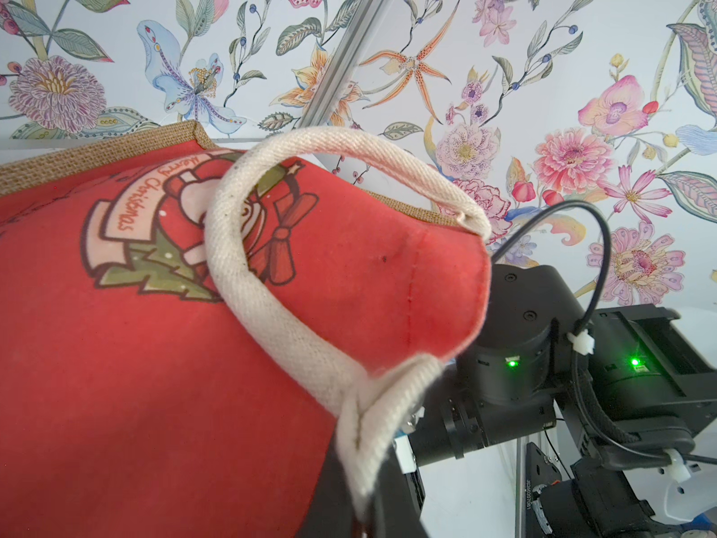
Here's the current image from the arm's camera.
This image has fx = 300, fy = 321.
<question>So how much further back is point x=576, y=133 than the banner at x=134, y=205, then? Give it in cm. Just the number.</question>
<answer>39.7</answer>
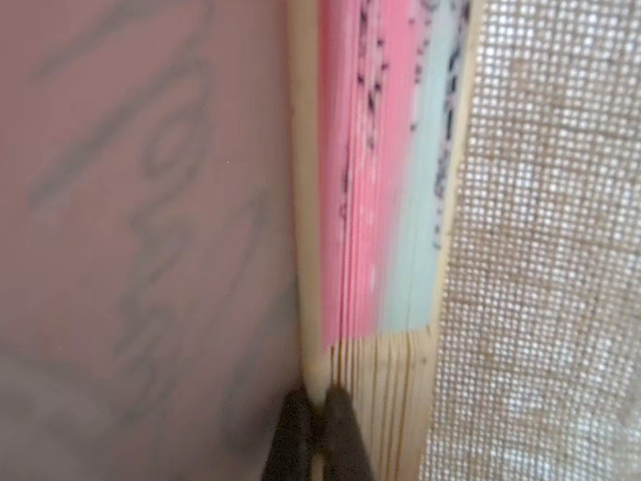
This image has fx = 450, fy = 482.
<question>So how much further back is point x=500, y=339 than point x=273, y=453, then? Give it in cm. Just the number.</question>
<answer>4.2</answer>
